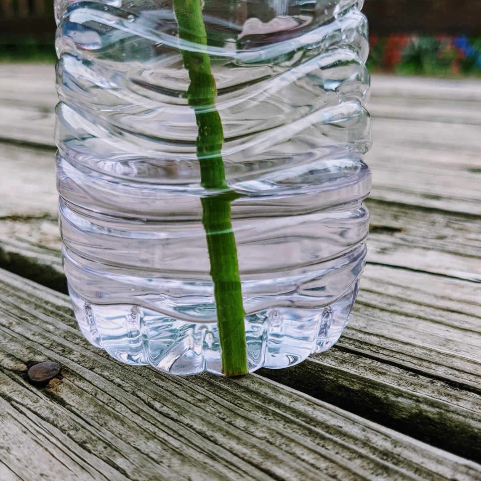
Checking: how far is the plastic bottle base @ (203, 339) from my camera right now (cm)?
16.5 centimeters, roughly.

